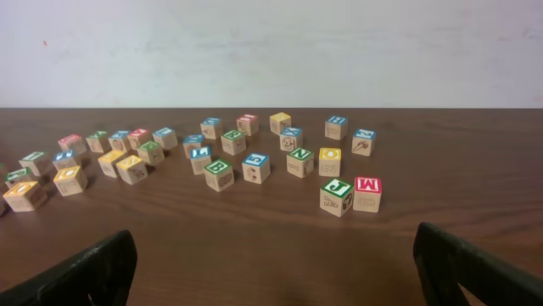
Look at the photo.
If you listed the objects in the order a Hebrew reader scans a line, which comes last, the yellow-faced cube at <70, 181> or the yellow block at <331, 154>? the yellow-faced cube
Suppose the yellow-faced cube at <70, 181> stays put and the small wooden cube at <336, 191> is blown away from it. Would the small wooden cube at <336, 191> drift to the right in the photo? yes
